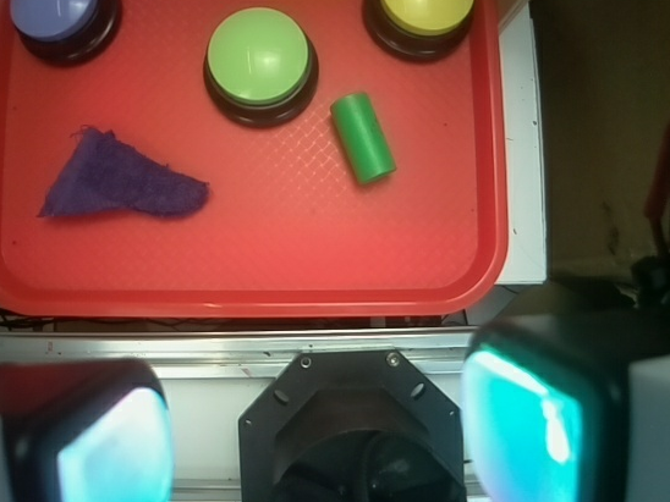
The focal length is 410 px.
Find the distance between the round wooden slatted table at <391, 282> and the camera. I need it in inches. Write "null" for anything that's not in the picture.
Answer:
null
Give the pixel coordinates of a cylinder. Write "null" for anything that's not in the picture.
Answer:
<363, 136>
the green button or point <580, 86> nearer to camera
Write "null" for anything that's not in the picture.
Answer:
the green button
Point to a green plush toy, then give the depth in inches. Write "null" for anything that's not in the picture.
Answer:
null
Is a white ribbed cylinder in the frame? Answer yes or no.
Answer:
no
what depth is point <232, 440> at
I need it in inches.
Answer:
11.3 in
